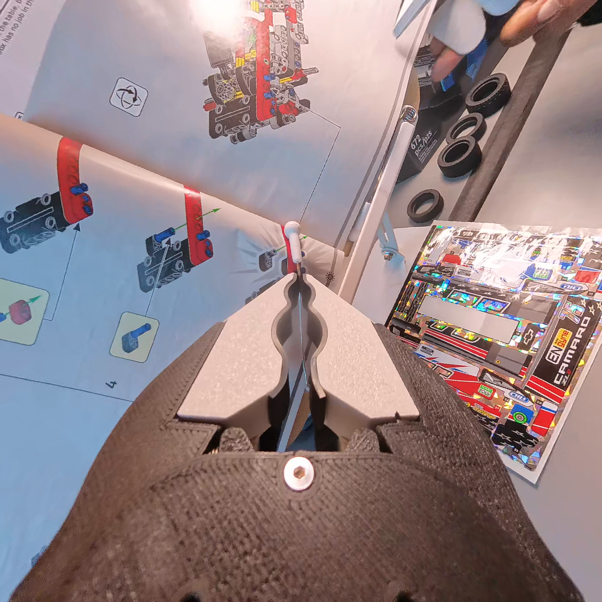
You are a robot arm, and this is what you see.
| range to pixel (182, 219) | 13.5 centimeters |
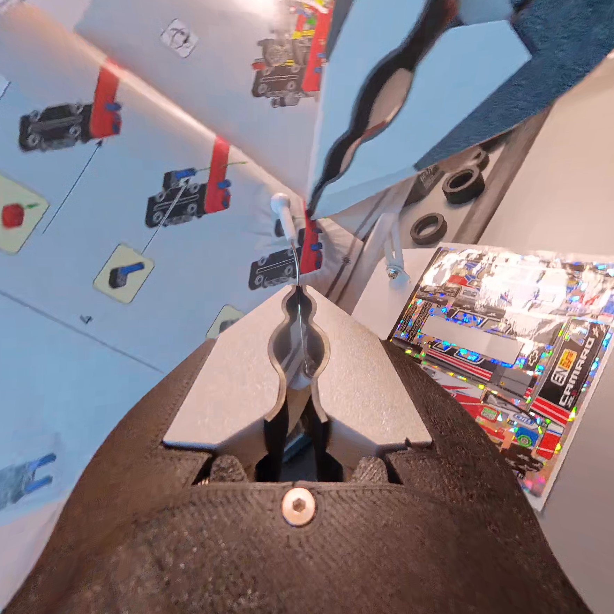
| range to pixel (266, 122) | 17.0 centimeters |
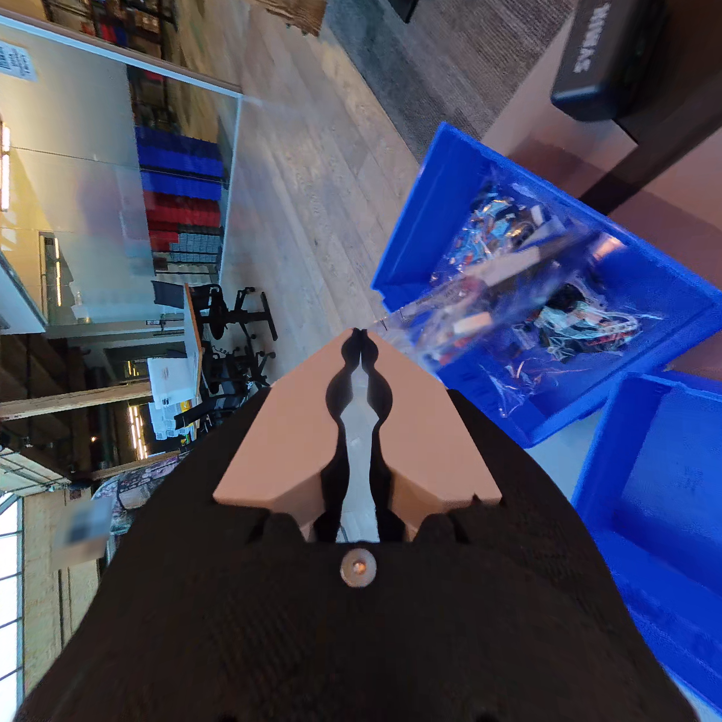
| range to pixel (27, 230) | 380.1 centimeters |
